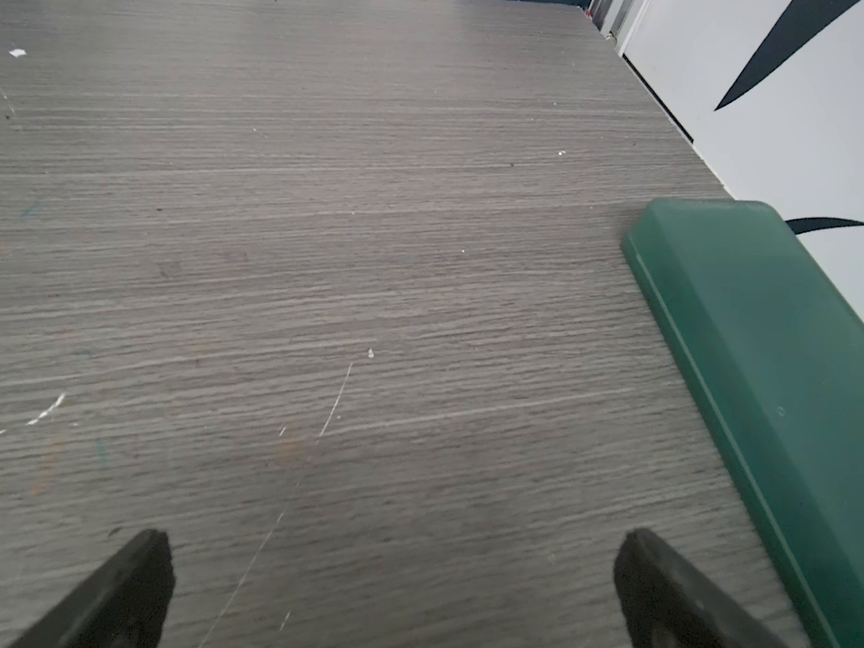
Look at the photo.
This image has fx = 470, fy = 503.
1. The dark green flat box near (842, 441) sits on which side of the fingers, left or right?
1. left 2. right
2. right
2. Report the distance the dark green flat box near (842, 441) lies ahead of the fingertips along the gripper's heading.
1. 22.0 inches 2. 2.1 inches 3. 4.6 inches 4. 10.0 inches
2. 2.1 inches
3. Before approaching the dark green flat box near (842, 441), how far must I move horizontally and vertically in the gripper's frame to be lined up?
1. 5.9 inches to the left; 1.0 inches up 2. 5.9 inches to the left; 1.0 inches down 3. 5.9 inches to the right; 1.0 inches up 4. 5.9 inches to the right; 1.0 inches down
4. 5.9 inches to the right; 1.0 inches down
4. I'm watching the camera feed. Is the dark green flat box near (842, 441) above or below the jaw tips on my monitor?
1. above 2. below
1. above
